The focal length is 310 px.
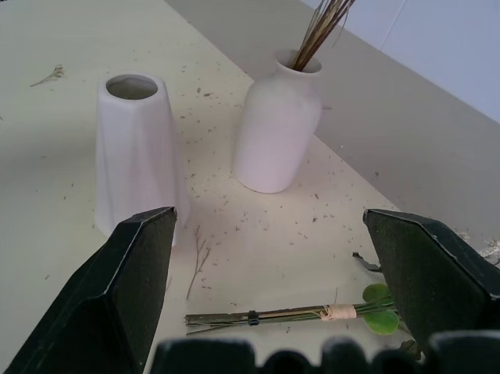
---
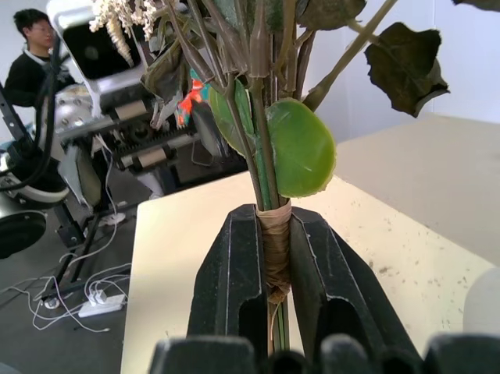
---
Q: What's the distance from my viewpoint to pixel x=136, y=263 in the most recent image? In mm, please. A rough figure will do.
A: approximately 467 millimeters
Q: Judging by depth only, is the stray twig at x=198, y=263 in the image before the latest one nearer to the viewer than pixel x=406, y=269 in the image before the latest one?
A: no
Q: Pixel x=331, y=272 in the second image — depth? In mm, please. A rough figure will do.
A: approximately 65 millimeters
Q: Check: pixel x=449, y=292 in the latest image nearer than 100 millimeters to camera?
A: no
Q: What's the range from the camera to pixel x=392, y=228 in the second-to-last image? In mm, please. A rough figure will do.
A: approximately 89 millimeters
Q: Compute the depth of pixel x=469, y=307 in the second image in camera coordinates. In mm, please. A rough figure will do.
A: approximately 282 millimeters
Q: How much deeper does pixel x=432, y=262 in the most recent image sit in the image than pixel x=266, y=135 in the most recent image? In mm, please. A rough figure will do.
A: approximately 261 millimeters
